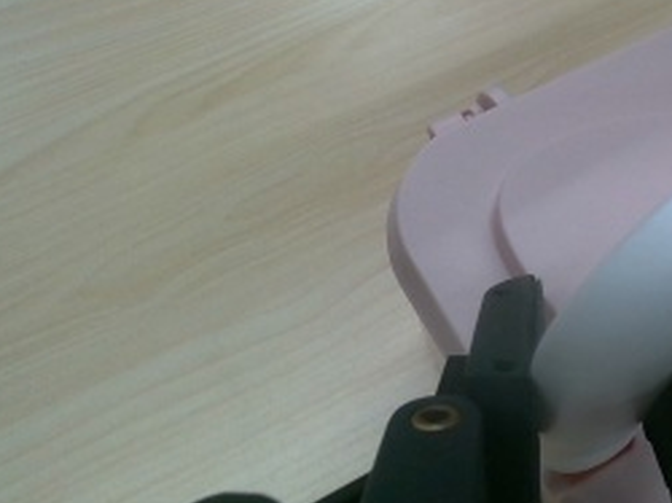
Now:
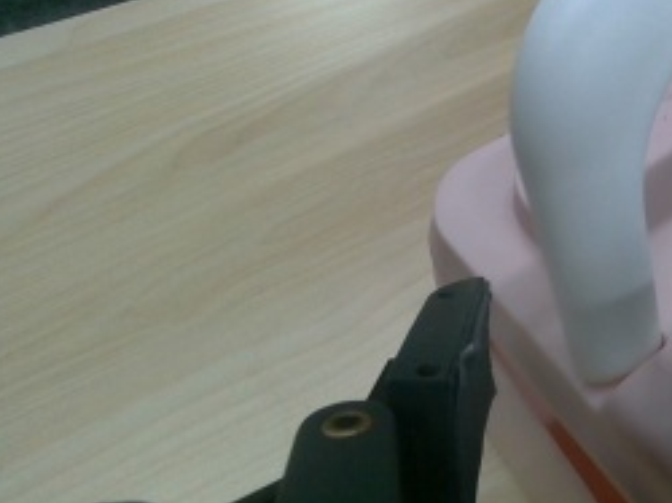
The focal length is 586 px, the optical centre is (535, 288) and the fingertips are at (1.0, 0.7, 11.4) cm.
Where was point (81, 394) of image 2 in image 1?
[27, 380]
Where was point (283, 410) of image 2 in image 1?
[241, 402]
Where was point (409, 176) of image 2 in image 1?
[390, 146]
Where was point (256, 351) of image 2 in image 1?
[215, 337]
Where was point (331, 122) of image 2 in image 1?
[307, 86]
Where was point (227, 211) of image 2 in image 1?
[189, 183]
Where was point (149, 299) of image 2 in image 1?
[102, 279]
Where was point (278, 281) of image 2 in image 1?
[241, 261]
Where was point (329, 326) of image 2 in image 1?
[295, 312]
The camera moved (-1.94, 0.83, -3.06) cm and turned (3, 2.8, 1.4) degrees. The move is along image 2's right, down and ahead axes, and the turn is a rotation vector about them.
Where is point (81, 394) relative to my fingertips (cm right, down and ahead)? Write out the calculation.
In image 1: (27, 380)
Lens distortion: small
Corrected for the turn = (27, 380) rotated by (-3, -2.8, -1.4) degrees = (-28, 430)
Parallax in x = -28 − 81 = -109 px
Pixels from centre = -28 − 535 = -563 px
Depth = (focal length × move right − pixels from centre × move ahead) / parallax = (586 × (-1.94) − (-563) × (-3.06)) / (-109) = (-1136.84 − 1722.78) / (-109) = -2859.62 / (-109) = 26.2 cm
Right of the camera ≈ -20.5 cm
Down from the camera ≈ 4.8 cm
From the fingertips = (right, down, depth) − fingertips = (-20.5, 4.8, 26.2) − (1.0, 0.7, 11.4) = (-21.5, 4.1, 14.8) cm
If I closed now, would that point be between the fingertips? no
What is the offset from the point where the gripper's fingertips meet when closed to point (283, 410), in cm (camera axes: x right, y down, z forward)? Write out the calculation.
In image 1: (241, 402)
Lens distortion: small
Corrected for the turn = (241, 402) rotated by (-3, -2.8, -1.4) degrees = (204, 446)
Parallax in x = 204 − 283 = -79 px
Pixels from centre = 204 − 535 = -331 px
Depth = (focal length × move right − pixels from centre × move ahead) / parallax = (586 × (-1.94) − (-331) × (-3.06)) / (-79) = (-1136.84 − 1012.86) / (-79) = -2149.7 / (-79) = 27.2 cm
Right of the camera = (x − centre x) × depth / focal length = (283 − 535) × 27.2 / 586 = -11.7 cm
Down from the camera = (y − centre y) × depth / focal length = (410 − 288) × 27.2 / 586 = 5.7 cm
From the fingertips = (right, down, depth) − fingertips = (-11.7, 5.7, 27.2) − (1.0, 0.7, 11.4) = (-12.7, 5.0, 15.8) cm
If I closed now, would that point be between the fingertips? no
